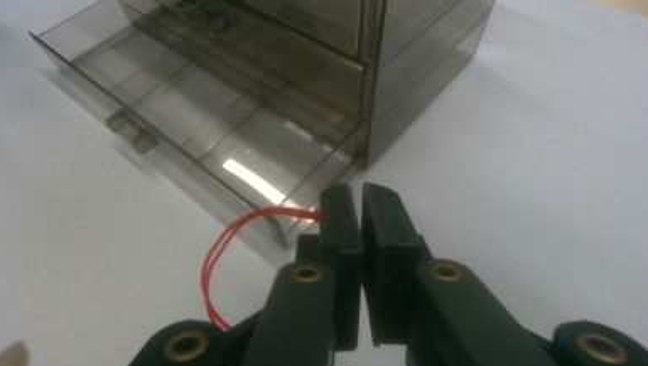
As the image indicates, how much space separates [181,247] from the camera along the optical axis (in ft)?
0.615

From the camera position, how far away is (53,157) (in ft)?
0.736

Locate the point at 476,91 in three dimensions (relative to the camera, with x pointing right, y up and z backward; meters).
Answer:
(0.100, 0.060, -0.241)

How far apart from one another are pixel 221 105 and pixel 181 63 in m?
0.058

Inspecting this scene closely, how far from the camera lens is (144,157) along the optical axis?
0.726ft

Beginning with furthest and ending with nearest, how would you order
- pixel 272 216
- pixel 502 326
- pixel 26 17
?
pixel 26 17
pixel 272 216
pixel 502 326

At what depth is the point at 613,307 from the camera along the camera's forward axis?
16.1 cm

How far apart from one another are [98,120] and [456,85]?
9.36 inches

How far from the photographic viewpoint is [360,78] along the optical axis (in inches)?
6.27

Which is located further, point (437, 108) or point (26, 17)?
point (26, 17)

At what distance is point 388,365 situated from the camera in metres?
0.153

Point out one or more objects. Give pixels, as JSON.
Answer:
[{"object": "red rubber band", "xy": [220, 260]}]

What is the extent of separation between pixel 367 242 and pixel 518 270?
4.82 inches

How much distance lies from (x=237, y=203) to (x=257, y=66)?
3.25 inches

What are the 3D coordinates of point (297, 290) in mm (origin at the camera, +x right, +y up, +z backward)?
(-5, -19, -65)

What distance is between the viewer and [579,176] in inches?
7.90

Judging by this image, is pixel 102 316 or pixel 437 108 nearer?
pixel 102 316

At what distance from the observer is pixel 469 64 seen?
0.839 feet
